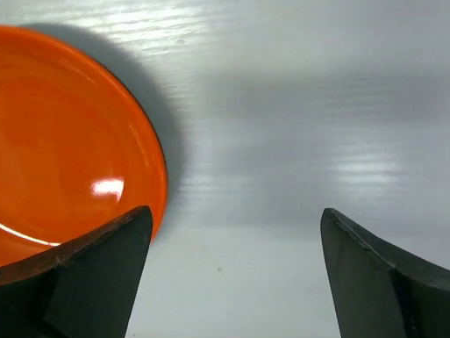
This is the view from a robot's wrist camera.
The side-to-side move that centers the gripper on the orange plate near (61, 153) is 4.2 in left.
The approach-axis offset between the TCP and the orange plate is 2.3 in.
